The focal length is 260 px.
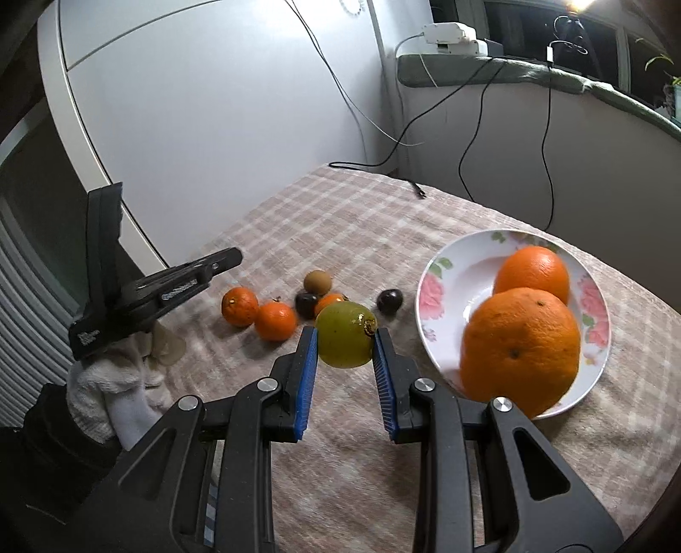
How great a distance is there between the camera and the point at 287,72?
37.1 centimetres

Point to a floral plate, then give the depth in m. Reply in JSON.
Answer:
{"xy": [439, 281], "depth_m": 0.210}

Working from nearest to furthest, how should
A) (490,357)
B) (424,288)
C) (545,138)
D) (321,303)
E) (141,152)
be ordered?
(490,357) < (424,288) < (321,303) < (141,152) < (545,138)

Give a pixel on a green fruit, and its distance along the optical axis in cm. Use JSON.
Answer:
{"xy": [345, 336], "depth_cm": 11.5}

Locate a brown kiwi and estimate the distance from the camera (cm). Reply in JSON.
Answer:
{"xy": [317, 282], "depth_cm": 25.5}

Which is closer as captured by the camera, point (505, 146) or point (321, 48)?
point (321, 48)

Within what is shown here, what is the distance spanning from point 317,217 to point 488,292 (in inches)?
9.59

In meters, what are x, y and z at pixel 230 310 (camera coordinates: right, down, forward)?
(-0.105, 0.040, 0.231)

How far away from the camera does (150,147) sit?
0.923ft

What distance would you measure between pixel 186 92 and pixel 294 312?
0.36 meters

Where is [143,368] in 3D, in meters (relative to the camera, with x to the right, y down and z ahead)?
(-0.155, 0.077, 0.150)

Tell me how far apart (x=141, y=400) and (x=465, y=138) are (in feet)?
2.22

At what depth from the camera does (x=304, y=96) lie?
42.0cm

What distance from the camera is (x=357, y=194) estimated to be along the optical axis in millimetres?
383

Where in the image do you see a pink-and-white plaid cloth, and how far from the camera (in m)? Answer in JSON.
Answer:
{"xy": [362, 221], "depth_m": 0.332}

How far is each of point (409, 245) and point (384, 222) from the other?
53 millimetres

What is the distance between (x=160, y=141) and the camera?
288 millimetres

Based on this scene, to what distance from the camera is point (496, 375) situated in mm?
103

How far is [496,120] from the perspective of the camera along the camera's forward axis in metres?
0.40

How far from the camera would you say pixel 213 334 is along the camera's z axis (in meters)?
0.25

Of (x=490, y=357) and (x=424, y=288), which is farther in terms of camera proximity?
(x=424, y=288)
